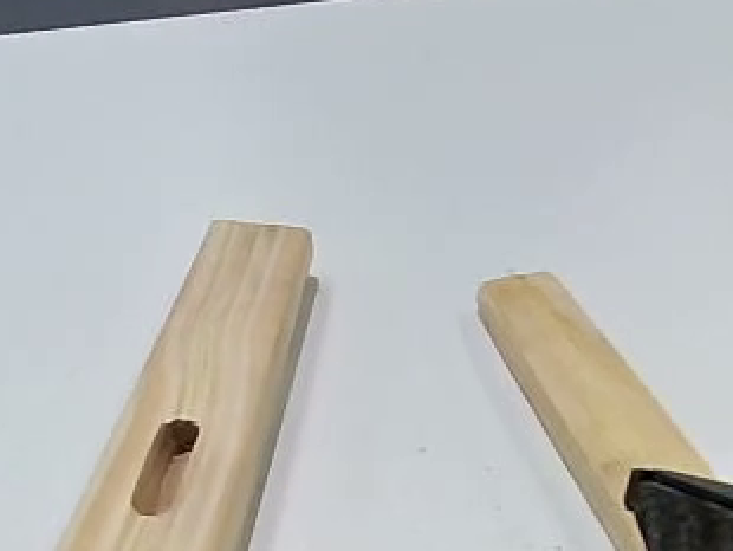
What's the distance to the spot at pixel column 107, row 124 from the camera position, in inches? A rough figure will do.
approximately 15 inches
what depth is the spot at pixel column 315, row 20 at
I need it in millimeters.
approximately 469 millimeters
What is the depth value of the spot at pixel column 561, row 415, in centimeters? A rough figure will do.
approximately 18 centimeters
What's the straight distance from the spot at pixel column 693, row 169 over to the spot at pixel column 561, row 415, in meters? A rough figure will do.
approximately 0.16 meters
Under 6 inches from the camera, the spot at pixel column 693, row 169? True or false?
false
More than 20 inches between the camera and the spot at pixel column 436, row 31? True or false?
false
